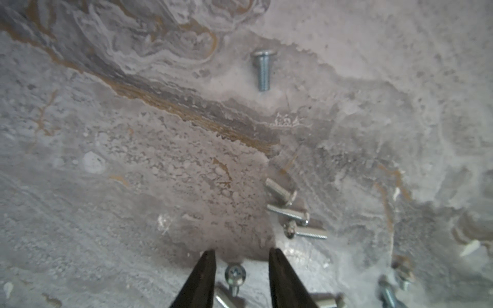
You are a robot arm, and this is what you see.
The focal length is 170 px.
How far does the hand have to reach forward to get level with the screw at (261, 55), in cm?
2.1 cm from the fingertips.
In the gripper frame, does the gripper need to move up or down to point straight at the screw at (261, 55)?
It's up in the gripper's frame.
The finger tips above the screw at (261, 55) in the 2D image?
No.
